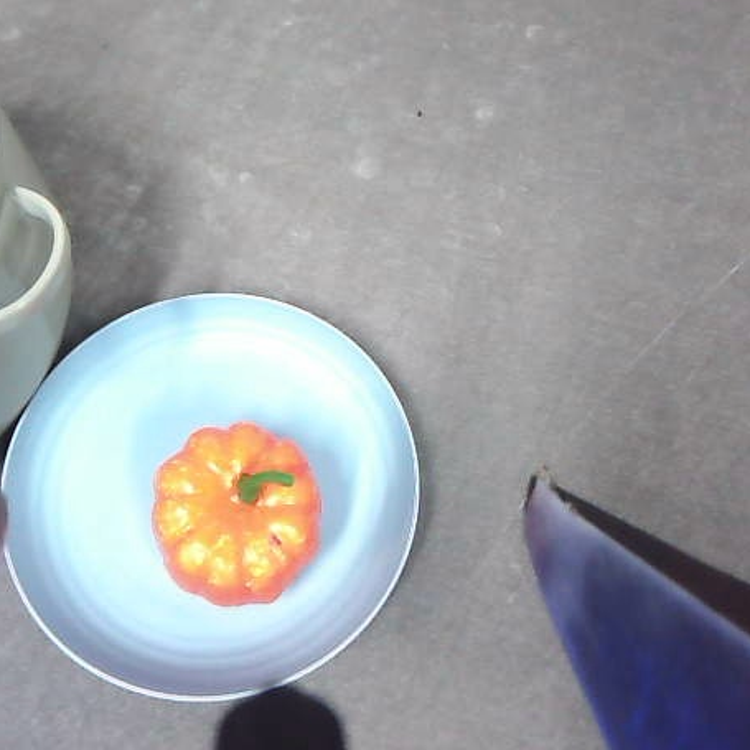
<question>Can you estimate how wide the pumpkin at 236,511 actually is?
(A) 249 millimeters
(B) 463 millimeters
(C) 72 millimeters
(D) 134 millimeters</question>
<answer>C</answer>
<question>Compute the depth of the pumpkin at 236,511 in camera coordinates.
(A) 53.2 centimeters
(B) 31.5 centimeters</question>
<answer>B</answer>
